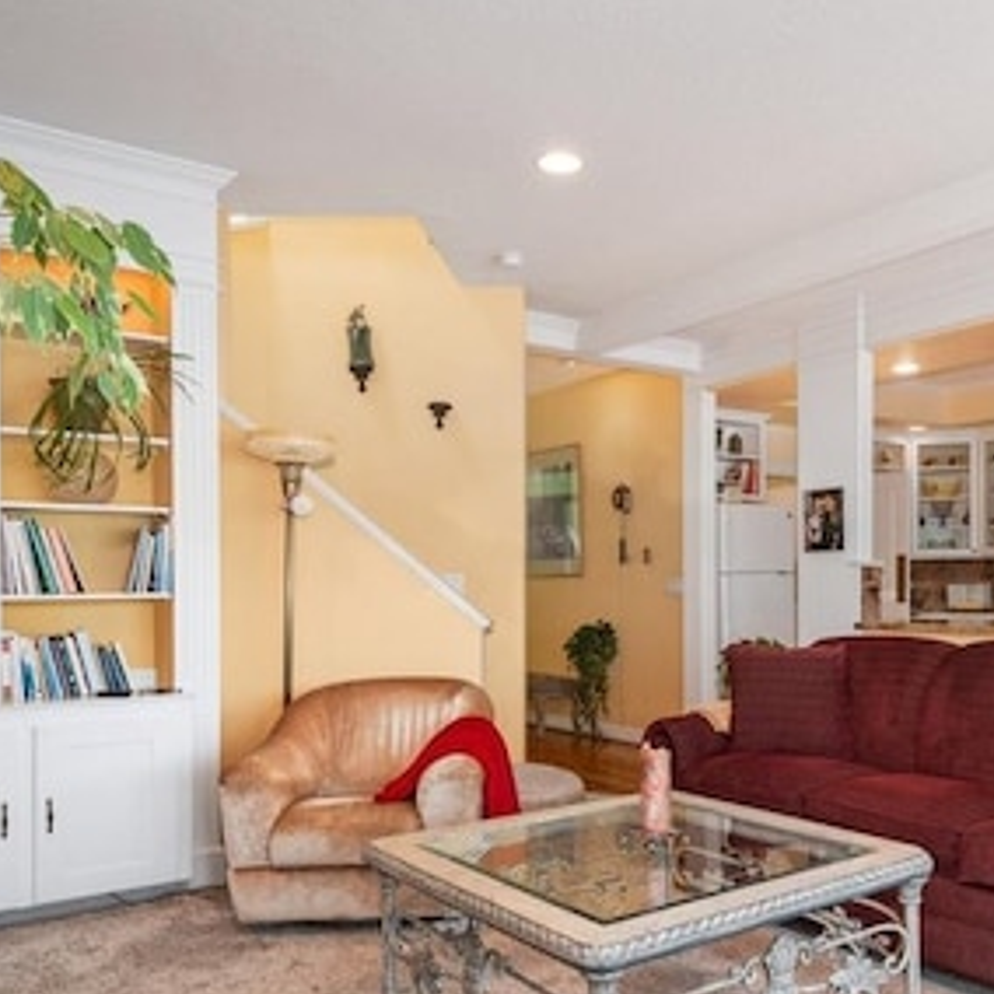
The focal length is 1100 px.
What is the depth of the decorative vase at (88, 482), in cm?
402.3
